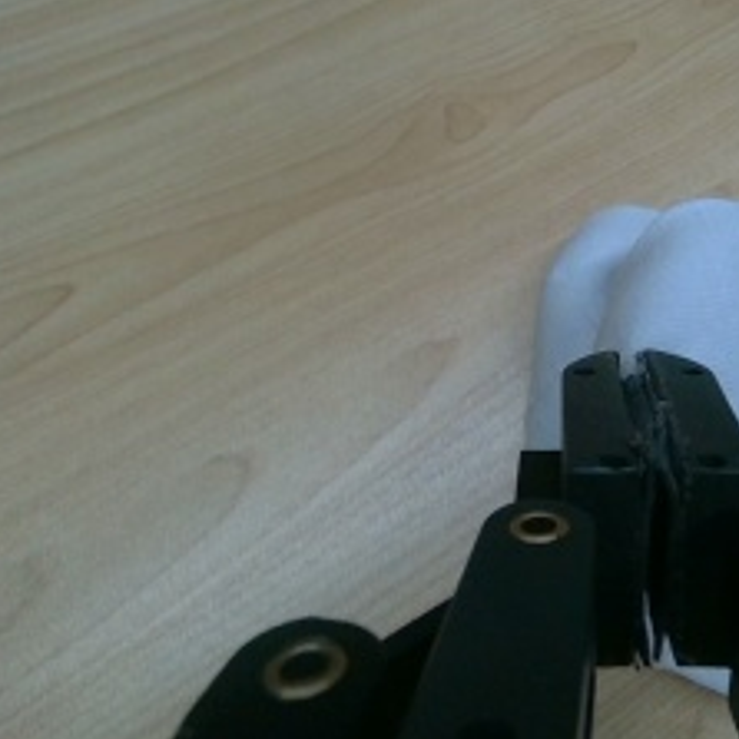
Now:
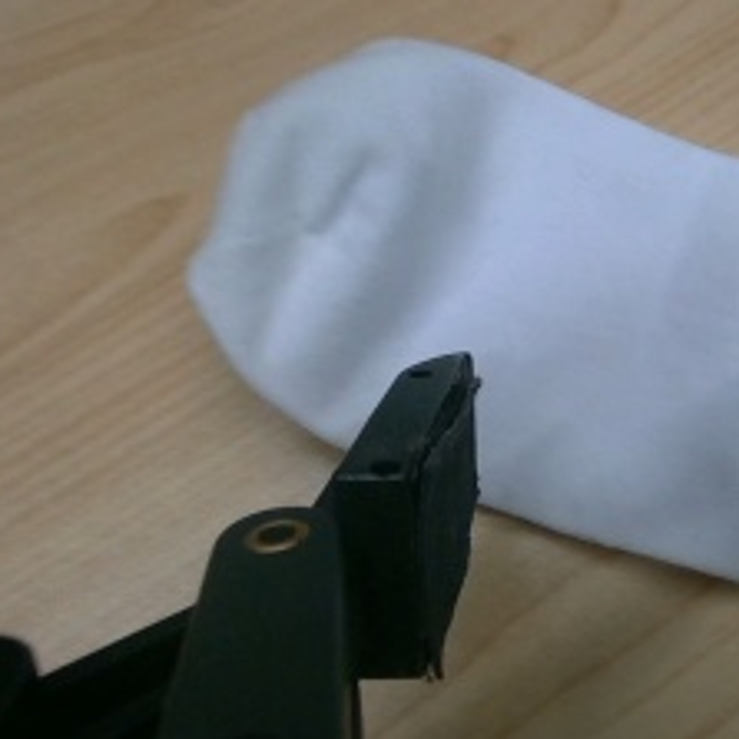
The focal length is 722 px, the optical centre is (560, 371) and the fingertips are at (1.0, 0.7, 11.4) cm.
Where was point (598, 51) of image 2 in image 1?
out of view
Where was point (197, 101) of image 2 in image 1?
[452, 241]
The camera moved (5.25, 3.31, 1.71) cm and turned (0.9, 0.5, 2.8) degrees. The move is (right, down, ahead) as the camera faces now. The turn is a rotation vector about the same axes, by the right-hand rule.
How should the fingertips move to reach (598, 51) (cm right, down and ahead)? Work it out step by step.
Match in image 1: out of view, so can't triangulate
Depth ≈ 17.1 cm
Right of the camera = (x - centre x) · depth / focal length = (598 - 560) · 17.1 / 722 = 0.9 cm
Down from the camera = (y - centre y) · depth / focal length = (51 - 371) · 17.1 / 722 = -7.6 cm
From the fingertips = (right, down, depth) - fingertips = (0.9, -7.6, 17.1) - (1.0, 0.7, 11.4) = (-0.1, -8.3, 5.7) cm
Between the fingers? no
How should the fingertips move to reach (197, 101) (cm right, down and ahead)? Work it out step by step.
Match in image 1: (452, 241)
Lens distortion: small
Corrected for the turn = (452, 241) rotated by (-0.9, -0.5, -2.8) degrees = (440, 258)
Disparity in x = 440 - 197 = 243 px
Pixels from centre = 440 - 560 = -120 px
Depth = (focal length · move right - pixels from centre · move ahead) / disparity = (722 · 5.25 - (-120) · 1.71) / 243 = (3790.5 - (-205.2)) / 243 = 3995.7 / 243 = 16.4 cm
Right of the camera ≈ -8.3 cm
Down from the camera ≈ -6.3 cm
From the fingertips = (right, down, depth) - fingertips = (-8.3, -6.3, 16.4) - (1.0, 0.7, 11.4) = (-9.3, -7.0, 5.0) cm
Between the fingers? no
